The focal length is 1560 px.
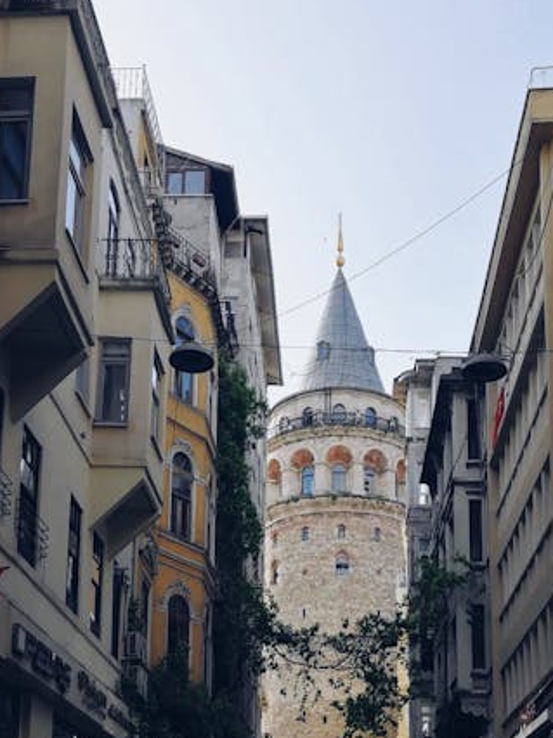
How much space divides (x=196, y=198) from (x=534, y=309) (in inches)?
652

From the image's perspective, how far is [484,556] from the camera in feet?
160

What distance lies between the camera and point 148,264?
29.8m

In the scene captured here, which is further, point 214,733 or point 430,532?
point 430,532

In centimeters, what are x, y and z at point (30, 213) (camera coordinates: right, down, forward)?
(-291, -184, 1856)

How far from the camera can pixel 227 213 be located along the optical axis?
56.8m

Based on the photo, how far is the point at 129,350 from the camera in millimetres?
27772

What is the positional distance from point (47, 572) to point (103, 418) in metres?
5.19

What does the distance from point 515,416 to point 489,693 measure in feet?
35.1

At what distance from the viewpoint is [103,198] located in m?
27.3

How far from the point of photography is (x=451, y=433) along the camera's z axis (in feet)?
171

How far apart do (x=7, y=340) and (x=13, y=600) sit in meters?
3.28

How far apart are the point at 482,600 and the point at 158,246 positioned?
18751mm

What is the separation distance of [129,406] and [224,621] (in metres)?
22.6

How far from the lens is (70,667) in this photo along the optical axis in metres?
23.5

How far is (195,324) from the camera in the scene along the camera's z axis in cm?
4346

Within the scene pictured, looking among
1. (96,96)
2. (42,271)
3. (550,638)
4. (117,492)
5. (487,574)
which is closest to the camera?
(42,271)

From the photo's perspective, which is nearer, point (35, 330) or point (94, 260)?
point (35, 330)

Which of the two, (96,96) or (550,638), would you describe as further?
(550,638)

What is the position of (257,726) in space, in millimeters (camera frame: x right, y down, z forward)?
(-906, 17025, 74313)

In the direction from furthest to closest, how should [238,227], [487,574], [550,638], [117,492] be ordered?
1. [238,227]
2. [487,574]
3. [550,638]
4. [117,492]

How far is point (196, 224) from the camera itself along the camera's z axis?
47.9 m

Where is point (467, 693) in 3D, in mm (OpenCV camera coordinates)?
(5709, 9731, 46668)
